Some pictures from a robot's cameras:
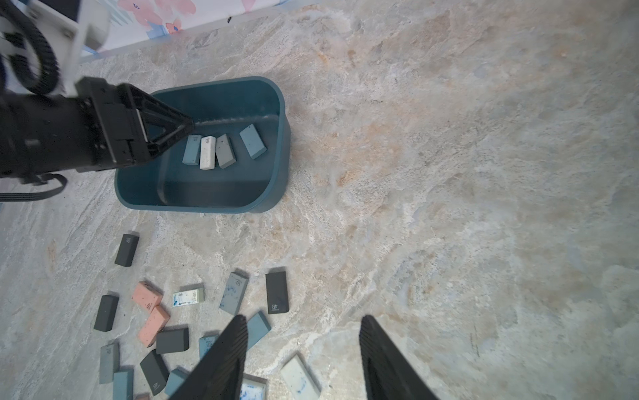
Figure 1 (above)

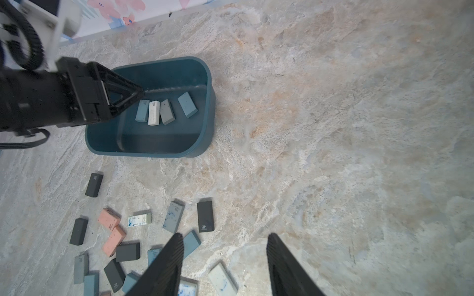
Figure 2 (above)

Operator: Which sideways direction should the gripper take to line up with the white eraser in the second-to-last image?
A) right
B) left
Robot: B)
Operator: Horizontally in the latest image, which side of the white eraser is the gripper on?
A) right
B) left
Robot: A)
